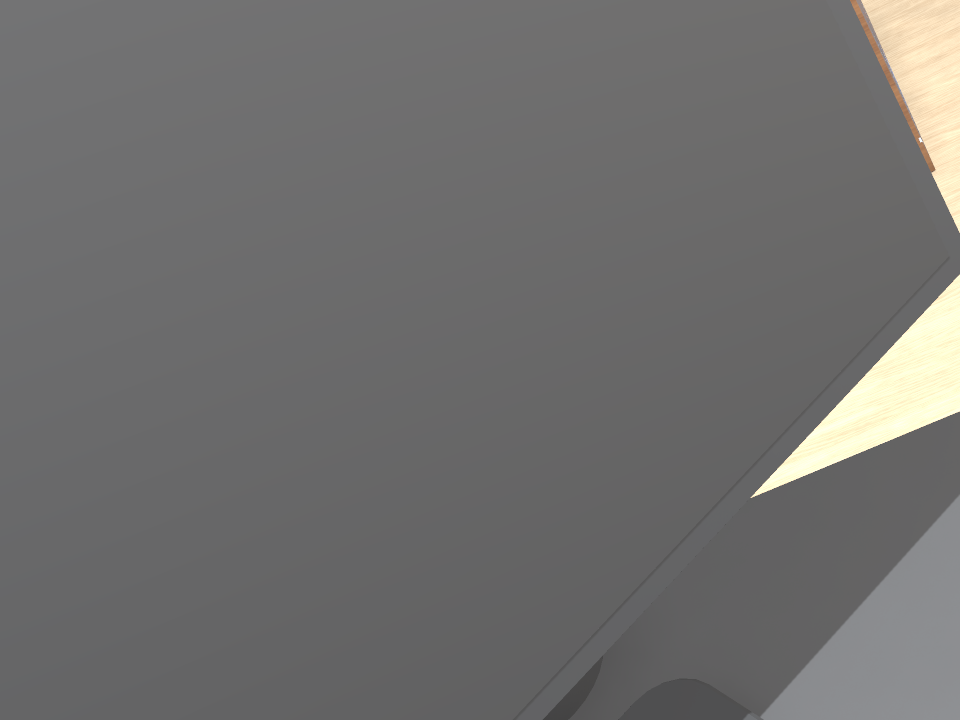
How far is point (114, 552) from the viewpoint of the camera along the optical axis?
1.724 feet

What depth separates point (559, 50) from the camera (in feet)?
1.846

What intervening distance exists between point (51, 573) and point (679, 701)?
339mm

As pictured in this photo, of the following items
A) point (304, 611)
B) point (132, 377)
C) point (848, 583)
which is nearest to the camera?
point (132, 377)

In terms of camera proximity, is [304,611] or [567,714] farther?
[567,714]

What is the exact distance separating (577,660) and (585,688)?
0.179 meters

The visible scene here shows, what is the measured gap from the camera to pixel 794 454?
1916mm

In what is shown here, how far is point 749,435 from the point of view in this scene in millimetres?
653

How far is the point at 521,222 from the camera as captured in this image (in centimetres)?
57.2

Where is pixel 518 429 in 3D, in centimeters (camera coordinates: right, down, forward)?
(1.3, 2.3, 59.4)

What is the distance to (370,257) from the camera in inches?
21.48

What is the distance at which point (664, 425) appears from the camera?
2.063 ft

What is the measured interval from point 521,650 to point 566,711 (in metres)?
0.195

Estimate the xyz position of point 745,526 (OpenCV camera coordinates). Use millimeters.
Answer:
(124, 78, 838)

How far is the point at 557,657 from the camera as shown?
2.071 feet

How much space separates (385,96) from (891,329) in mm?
244

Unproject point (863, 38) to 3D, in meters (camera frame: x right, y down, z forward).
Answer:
(0.135, -0.113, 0.631)

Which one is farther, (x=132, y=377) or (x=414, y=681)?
(x=414, y=681)

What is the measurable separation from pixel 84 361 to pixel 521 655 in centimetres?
20.0

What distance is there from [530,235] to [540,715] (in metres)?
0.177

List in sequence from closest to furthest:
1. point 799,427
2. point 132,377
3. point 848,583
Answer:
point 132,377
point 799,427
point 848,583

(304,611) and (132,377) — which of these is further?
(304,611)

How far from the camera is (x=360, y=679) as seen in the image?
0.587m
